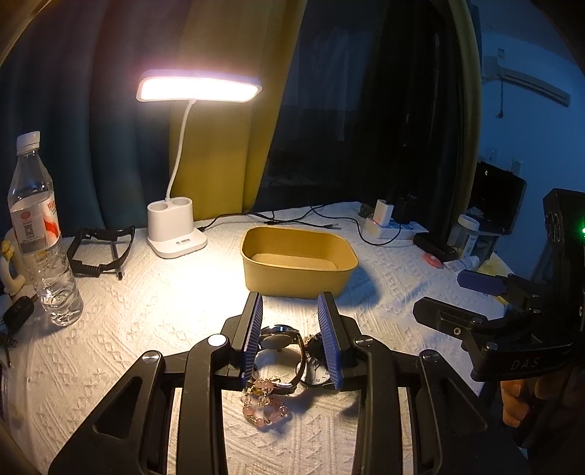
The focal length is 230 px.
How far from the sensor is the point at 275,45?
33.5cm

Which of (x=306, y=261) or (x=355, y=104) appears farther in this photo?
(x=355, y=104)

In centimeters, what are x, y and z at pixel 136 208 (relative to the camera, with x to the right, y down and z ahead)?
(-31.6, -6.2, 38.6)

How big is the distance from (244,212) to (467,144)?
3.204ft

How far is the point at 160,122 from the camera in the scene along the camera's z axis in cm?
34.5

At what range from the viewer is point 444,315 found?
0.349ft

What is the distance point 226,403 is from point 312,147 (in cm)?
76.5

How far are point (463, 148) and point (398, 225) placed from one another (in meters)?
0.638

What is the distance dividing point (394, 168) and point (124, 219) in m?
1.107

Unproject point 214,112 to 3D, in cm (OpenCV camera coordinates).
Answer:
(-14.5, -24.4, 36.9)

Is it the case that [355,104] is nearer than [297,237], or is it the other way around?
[297,237]

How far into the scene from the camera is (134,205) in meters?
0.380

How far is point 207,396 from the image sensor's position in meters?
0.050

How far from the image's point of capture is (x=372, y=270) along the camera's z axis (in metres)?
0.392

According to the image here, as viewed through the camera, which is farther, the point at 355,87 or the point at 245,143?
the point at 355,87

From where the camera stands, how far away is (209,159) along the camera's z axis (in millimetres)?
422

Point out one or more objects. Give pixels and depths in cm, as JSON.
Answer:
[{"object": "white bumpy tablecloth", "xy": [146, 329], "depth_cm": 20.5}, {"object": "brown strap", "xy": [280, 344], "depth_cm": 21.1}, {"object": "white desk lamp", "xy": [177, 234], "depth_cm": 37.7}]

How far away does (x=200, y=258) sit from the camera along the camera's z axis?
35.5 cm
